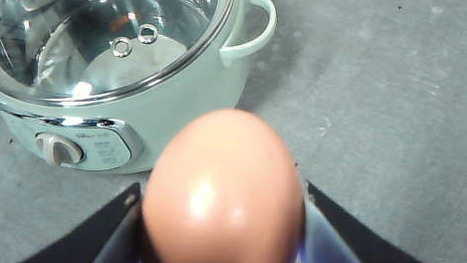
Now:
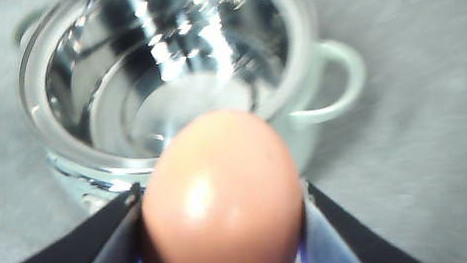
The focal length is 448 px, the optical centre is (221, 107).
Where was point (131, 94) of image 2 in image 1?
[76, 53]
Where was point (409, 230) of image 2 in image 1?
[324, 155]
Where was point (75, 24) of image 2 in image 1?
out of view
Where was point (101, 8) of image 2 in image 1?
out of view
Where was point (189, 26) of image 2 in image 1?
out of view
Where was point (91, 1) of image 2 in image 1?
out of view
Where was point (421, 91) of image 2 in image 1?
[335, 41]
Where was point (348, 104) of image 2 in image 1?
[264, 44]
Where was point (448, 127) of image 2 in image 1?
[356, 69]
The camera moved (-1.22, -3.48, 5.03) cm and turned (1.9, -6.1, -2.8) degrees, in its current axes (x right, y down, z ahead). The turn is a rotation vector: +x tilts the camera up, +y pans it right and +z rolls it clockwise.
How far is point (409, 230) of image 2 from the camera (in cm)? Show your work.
Same point in image 1: (324, 155)
Lens distortion: small
Corrected for the turn = (324, 155) rotated by (-1.9, 6.1, 2.8) degrees = (373, 178)
Shift in y = 178 − 230 = -52 px
Pixels from centre = 178 − 107 = 71 px
Depth = (focal length × move down − pixels from centre × move ahead) / shift = (448 × (-3.48) − 71 × 5.03) / (-52) = (-1559.04 − 357.13) / (-52) = -1916.17 / (-52) = 36.8 cm
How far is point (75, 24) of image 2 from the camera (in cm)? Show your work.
Same point in image 1: out of view, so can't triangulate
Depth by eye ≈ 41.3 cm
